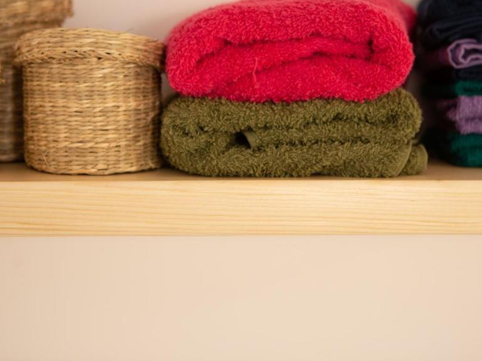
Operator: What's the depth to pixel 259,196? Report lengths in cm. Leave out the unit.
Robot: 81.4
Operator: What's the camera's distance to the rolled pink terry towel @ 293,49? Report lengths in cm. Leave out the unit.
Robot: 83.7
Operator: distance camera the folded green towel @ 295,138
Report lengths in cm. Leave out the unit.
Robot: 84.1
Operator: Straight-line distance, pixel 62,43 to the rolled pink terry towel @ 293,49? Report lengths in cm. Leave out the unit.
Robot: 23.3
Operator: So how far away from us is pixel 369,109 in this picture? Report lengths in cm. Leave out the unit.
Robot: 84.5
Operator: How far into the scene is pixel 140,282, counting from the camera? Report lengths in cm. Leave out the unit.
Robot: 108.4
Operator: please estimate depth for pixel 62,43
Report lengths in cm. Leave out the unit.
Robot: 83.3
